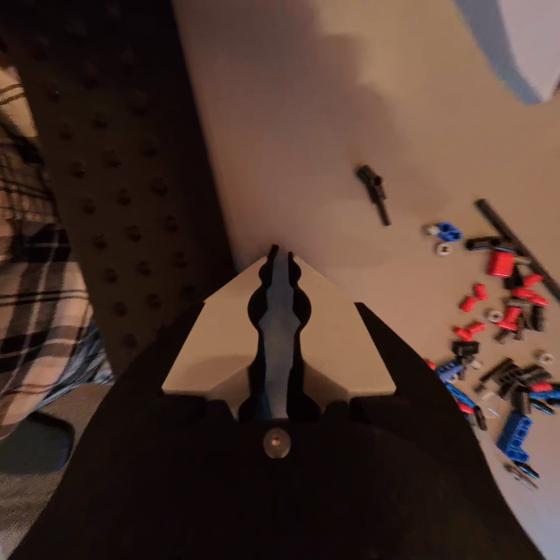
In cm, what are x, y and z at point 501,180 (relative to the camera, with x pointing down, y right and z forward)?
(-6.1, 13.6, 14.4)

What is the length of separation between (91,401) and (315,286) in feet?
4.326

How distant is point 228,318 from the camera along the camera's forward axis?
0.086 metres

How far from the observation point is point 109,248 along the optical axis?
0.471 ft

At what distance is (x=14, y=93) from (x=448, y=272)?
0.292 m

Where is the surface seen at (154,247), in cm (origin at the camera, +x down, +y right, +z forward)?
(-2.0, -7.7, 14.3)

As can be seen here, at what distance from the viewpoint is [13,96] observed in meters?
0.143

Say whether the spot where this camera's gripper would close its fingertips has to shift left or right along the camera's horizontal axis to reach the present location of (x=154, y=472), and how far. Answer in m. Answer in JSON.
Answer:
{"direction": "left", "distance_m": 0.024}

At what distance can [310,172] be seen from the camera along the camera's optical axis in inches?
5.94

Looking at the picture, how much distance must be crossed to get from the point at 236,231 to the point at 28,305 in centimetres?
14.1

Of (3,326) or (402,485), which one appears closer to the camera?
(402,485)

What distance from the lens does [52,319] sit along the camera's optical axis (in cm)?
16.5

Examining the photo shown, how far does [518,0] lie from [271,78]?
12.8 centimetres

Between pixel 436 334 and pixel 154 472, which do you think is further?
pixel 436 334

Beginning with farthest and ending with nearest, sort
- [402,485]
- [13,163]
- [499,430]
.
[499,430] > [13,163] > [402,485]

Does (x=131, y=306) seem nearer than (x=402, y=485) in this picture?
No

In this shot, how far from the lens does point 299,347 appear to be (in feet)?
0.249

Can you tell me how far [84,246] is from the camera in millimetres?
144

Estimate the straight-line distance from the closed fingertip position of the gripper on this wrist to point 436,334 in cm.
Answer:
11.8

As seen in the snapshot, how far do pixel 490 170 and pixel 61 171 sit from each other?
0.258 meters

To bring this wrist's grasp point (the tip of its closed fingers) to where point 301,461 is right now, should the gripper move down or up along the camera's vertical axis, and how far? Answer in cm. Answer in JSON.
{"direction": "down", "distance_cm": 5.1}

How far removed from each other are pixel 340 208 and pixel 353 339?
101 mm

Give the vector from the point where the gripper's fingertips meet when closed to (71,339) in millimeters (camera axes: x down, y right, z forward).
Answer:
(60, -158, 25)

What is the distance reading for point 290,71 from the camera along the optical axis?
0.144m

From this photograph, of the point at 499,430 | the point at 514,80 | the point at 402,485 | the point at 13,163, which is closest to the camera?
the point at 402,485

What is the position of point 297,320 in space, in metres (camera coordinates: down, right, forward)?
(0.028, 0.012, 0.164)

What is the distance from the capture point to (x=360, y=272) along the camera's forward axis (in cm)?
15.7
